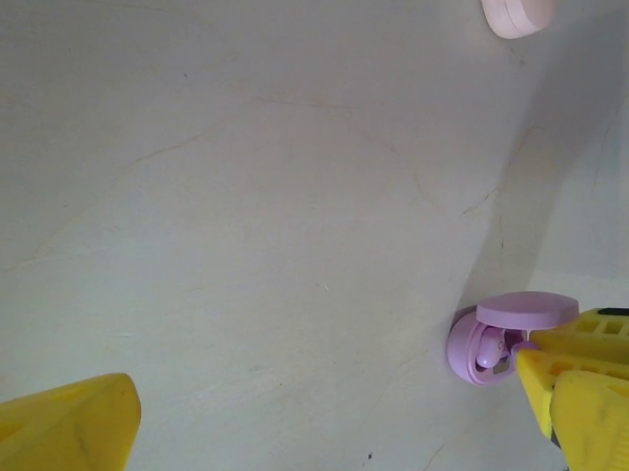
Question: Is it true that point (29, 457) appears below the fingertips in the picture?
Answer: Yes.

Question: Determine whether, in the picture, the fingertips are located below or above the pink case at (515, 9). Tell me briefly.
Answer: The fingertips appear below the pink case at (515, 9) in the picture.

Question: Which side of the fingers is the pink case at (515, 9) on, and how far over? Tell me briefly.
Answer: From here, 9.2 cm to the right.

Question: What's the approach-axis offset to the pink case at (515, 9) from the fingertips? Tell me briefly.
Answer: Looks like 18.0 cm.

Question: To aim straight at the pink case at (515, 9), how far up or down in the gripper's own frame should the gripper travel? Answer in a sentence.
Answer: Jog 8.8 cm up.

